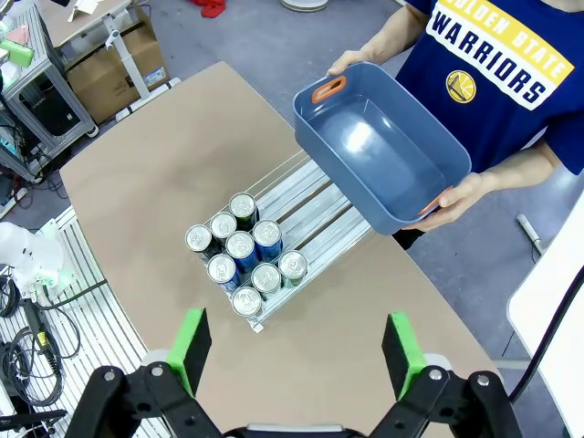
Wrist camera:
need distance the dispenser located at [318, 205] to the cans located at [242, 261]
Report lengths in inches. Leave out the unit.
9.9
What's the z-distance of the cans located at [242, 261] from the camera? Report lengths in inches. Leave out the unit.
23.2
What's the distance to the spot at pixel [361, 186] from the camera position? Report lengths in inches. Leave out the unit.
17.9
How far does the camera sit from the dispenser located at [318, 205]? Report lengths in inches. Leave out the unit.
29.7
